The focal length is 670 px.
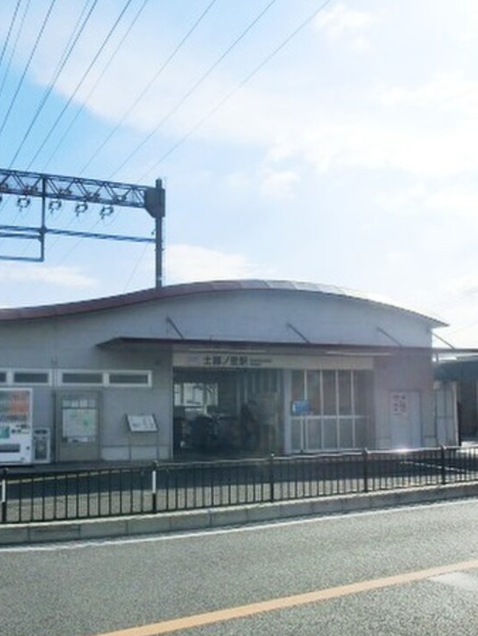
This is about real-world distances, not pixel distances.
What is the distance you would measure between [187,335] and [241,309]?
7.61 feet

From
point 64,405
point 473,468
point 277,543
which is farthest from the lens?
point 64,405

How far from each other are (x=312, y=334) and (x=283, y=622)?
1884 cm

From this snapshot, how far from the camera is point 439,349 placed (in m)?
26.0

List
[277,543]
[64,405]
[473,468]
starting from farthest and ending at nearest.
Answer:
1. [64,405]
2. [473,468]
3. [277,543]

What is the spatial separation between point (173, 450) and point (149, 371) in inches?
116

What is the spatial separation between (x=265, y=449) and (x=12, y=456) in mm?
9290

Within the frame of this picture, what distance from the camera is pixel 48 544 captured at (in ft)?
30.9

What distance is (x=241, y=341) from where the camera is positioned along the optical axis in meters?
22.2

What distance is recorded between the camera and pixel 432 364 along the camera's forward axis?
88.3 feet

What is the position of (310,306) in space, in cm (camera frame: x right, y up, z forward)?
(259, 40, 2461)

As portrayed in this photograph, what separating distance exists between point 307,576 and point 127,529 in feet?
12.2

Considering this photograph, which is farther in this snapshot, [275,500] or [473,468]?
[473,468]

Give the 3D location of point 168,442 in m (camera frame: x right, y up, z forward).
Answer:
(-2.32, -4.08, 21.66)

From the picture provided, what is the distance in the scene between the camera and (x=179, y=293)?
22.1 meters

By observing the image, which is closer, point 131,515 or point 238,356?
point 131,515

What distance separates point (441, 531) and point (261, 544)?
2769 millimetres

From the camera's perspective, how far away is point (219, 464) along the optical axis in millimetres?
12276

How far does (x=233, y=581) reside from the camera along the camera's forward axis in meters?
7.14

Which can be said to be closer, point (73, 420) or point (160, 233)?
point (73, 420)

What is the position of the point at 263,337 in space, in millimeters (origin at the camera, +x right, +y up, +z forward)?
(844, -695, 23400)

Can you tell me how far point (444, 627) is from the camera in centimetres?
565

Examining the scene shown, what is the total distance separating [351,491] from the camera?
13.3m
